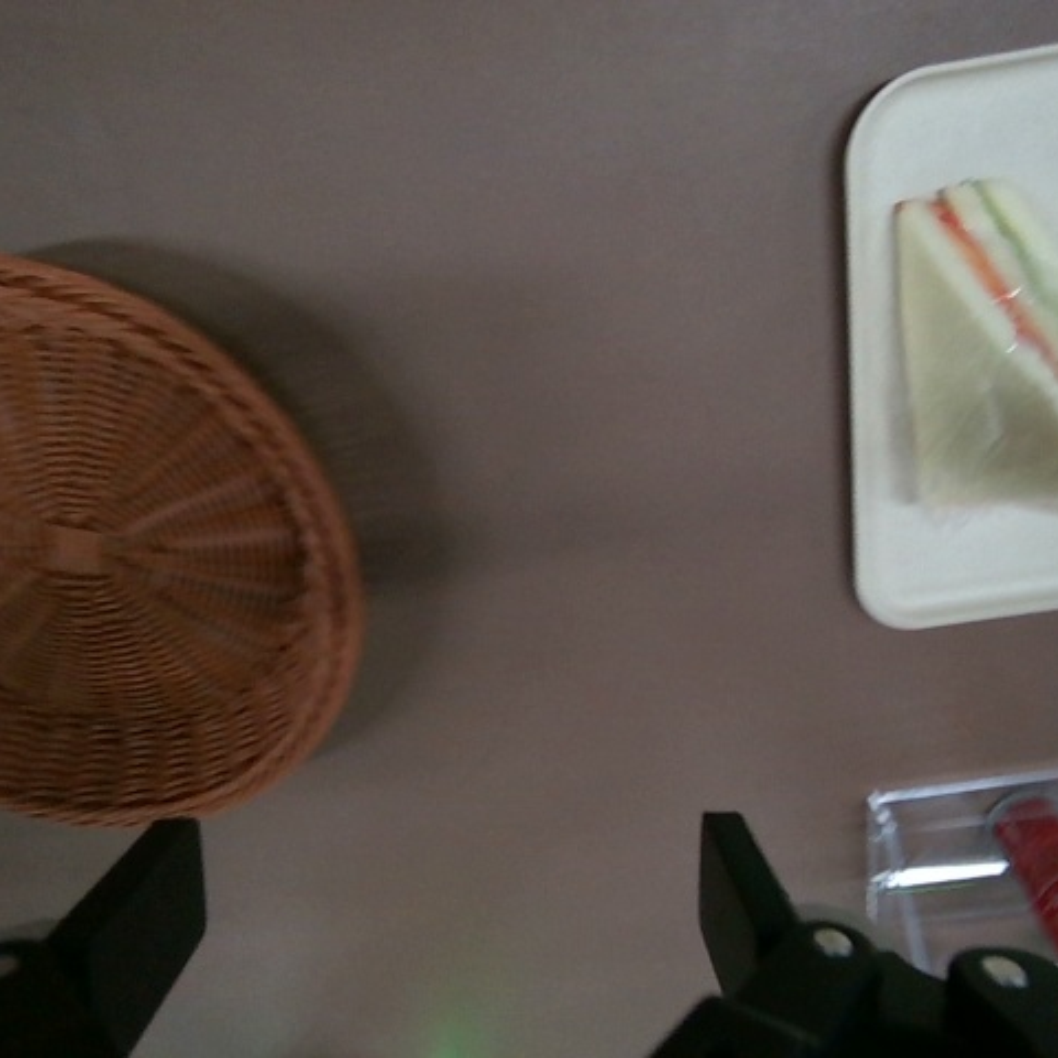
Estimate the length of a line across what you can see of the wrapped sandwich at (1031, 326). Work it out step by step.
Physical size ~ 14.0 cm
Edges: (1021, 202), (1046, 505)
Size in pixels = sqrt((1046 - 1021)**2 + (505 - 202)**2) = 304 px
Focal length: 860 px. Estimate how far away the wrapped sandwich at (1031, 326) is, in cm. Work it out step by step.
Distance = focal length * physical size / size in pixels = 860 * 14.0 / 304 = 39.6 cm
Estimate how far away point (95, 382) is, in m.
0.390
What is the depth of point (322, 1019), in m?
0.598
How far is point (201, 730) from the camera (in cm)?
46.6
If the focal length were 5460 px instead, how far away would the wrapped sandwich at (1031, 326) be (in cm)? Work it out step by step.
Distance = focal length * physical size / size in pixels = 5460 * 14.0 / 304 = 251.4 cm
